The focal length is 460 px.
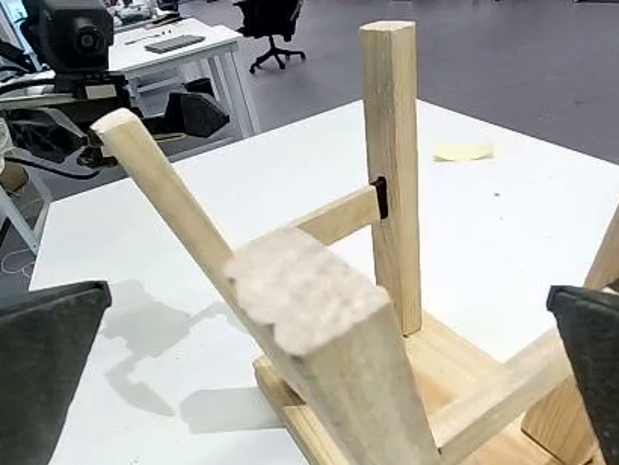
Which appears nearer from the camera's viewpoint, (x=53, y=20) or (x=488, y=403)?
(x=488, y=403)

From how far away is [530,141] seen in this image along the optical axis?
0.641 m

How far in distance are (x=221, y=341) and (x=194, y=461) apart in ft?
0.395

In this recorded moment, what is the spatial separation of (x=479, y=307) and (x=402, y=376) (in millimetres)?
305

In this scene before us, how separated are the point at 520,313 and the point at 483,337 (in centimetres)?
4.2

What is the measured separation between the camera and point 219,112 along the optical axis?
338 millimetres

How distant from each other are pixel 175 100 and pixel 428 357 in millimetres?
258

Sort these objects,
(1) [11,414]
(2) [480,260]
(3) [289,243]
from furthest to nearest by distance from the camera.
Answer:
(2) [480,260], (3) [289,243], (1) [11,414]

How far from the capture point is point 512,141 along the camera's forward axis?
0.653 metres

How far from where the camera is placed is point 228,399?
356 millimetres

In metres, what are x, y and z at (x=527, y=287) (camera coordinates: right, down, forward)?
(0.193, 0.049, 0.394)

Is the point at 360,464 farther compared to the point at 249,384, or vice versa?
the point at 249,384

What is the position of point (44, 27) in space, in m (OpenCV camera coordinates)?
(-0.172, -0.132, 0.318)

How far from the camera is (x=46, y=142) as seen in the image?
1.183 feet

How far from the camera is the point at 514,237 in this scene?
460 millimetres

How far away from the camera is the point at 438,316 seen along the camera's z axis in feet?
1.275

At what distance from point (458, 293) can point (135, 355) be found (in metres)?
0.306

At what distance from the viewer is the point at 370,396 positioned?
0.354 ft

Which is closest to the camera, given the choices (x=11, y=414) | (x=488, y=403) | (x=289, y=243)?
(x=11, y=414)

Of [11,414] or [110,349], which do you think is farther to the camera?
[110,349]

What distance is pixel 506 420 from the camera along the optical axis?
0.156m

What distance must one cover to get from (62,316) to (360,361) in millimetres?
60

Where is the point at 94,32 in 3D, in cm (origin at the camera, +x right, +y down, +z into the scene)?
(-14.4, -13.4, 32.7)
